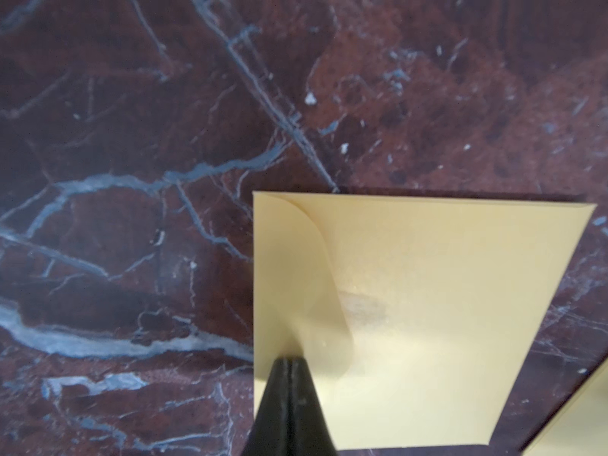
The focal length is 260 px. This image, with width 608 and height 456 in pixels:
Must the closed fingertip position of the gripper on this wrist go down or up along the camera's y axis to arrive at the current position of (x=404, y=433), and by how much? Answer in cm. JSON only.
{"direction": "down", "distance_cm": 3.7}

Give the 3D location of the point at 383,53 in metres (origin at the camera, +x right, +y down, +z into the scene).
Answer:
(0.021, -0.043, 0.068)

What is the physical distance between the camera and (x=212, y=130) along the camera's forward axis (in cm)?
6.8

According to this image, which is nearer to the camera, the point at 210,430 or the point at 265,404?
the point at 265,404

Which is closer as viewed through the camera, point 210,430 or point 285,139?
point 285,139

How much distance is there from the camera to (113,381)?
9.1 cm

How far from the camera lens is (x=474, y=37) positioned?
69mm

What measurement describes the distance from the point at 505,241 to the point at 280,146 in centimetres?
8.1

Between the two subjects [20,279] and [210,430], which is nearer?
[20,279]

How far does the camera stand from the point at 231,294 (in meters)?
0.085

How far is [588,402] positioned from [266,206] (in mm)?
169

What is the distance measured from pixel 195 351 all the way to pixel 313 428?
1.96 inches

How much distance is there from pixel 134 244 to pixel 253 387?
6.7 centimetres

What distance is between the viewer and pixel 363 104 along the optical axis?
0.071 meters

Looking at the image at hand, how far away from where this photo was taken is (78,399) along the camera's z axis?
0.092 m

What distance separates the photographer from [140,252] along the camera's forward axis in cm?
7.7

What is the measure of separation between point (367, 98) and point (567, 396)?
157 millimetres

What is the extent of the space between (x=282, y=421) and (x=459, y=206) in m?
0.079

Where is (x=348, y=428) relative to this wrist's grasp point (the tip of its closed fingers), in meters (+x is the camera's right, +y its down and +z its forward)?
(0.025, 0.032, 0.018)

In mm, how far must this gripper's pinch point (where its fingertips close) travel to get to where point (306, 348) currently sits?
10

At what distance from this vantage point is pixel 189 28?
60 mm

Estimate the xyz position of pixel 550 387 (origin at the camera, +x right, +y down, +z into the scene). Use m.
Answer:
(0.109, 0.067, 0.120)

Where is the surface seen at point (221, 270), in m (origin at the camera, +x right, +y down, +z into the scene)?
(-0.027, 0.013, 0.082)

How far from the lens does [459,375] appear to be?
0.110 m

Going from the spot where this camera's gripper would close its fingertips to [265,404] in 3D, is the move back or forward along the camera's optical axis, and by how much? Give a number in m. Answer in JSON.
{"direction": "back", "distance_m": 0.024}
